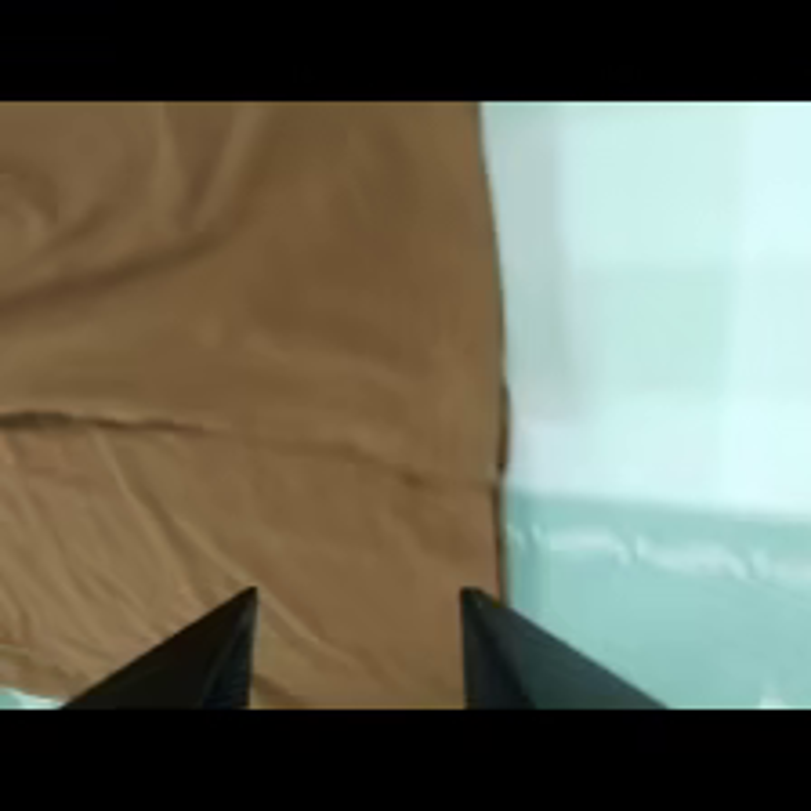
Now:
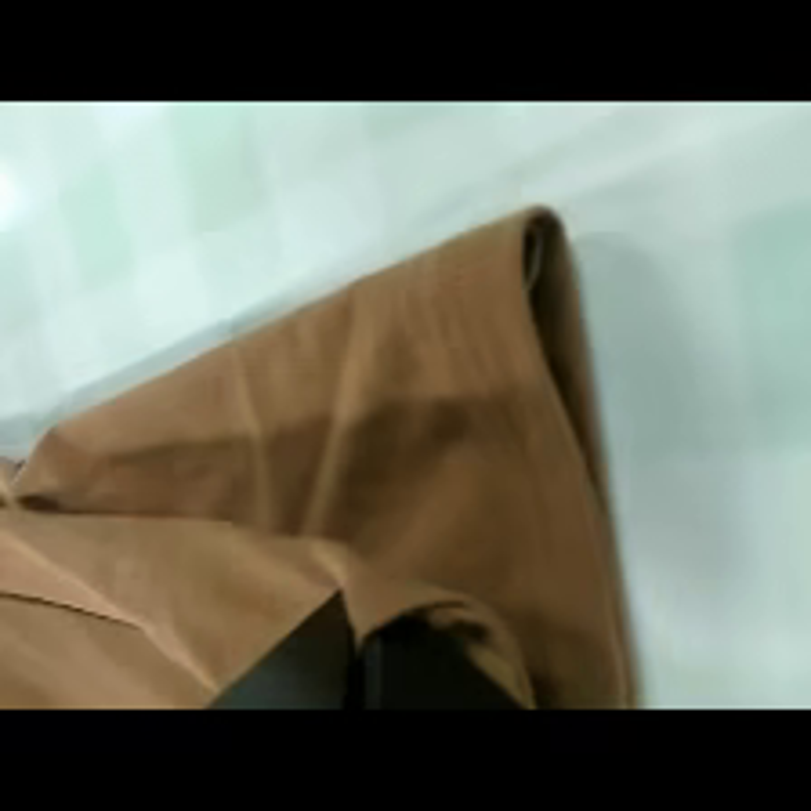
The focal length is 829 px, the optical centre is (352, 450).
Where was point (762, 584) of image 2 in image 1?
[539, 181]
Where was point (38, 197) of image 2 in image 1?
out of view
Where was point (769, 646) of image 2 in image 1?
[541, 222]
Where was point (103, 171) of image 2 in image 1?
out of view
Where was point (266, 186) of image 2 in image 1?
out of view
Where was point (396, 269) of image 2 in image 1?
out of view
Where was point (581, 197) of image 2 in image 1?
out of view
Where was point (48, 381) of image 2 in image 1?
out of view
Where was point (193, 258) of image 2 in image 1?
out of view
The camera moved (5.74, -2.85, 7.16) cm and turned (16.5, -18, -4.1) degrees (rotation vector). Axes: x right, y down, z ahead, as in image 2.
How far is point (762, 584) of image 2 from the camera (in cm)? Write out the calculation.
In image 1: (539, 181)
Lens distortion: small
Corrected for the turn = (539, 181) rotated by (-16.5, 18, 4.1) degrees = (840, 437)
Shift in y = 437 - 584 = -147 px
Pixels from centre = 437 - 450 = -13 px
Depth = (focal length * move down - pixels from centre * move ahead) / shift = (829 * (-2.85) - (-13) * 7.16) / (-147) = (-2362.65 - (-93.08)) / (-147) = -2269.57 / (-147) = 15.4 cm
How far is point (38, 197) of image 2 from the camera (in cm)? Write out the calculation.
In image 1: out of view, so can't triangulate
Estimated depth ~ 32.7 cm
